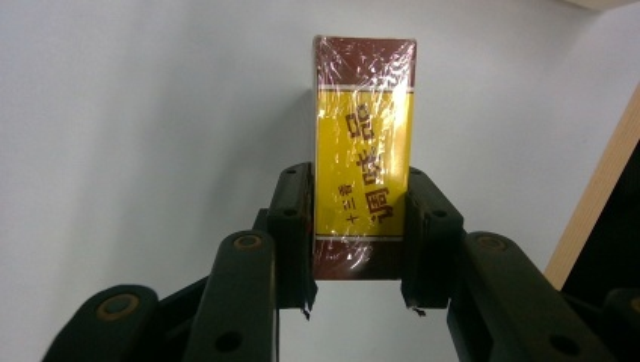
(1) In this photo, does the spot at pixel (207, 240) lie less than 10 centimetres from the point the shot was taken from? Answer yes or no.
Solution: No
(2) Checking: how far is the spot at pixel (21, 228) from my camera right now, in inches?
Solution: 8.2 inches
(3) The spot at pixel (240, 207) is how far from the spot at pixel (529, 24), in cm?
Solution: 20.1 centimetres
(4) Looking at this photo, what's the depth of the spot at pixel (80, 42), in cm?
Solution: 18.8 centimetres
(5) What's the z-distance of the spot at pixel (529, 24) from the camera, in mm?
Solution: 186 millimetres
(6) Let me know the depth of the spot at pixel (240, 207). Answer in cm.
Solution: 20.6 centimetres
